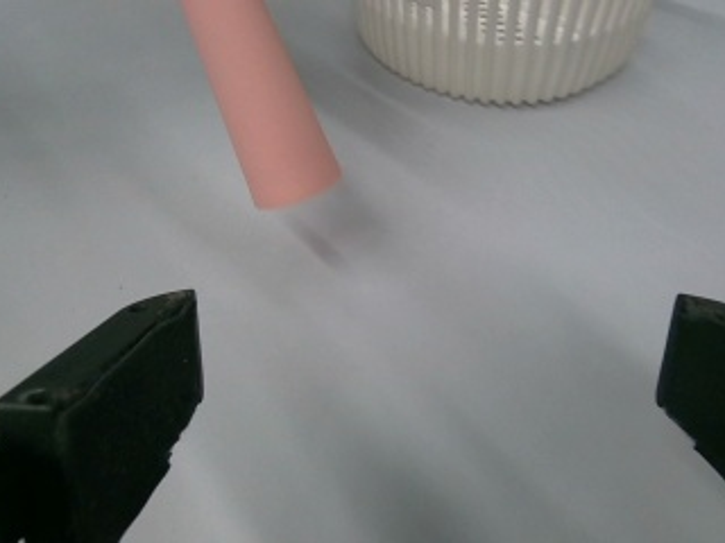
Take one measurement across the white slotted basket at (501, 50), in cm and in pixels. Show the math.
True size: about 12.1 cm
Edges: (372, 52), (630, 52)
Size in pixels = 630 - 372 = 258 px
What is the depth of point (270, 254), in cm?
18.6
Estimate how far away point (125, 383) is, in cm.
6.7
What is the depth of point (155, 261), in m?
0.189
